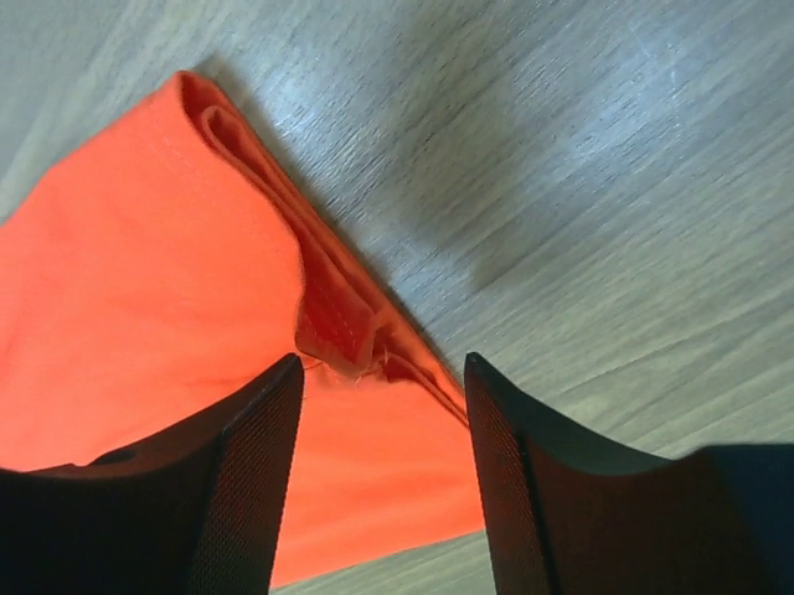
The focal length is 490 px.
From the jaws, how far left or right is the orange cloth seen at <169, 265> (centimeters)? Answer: 7.6 to the left
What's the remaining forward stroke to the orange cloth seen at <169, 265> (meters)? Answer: 0.040
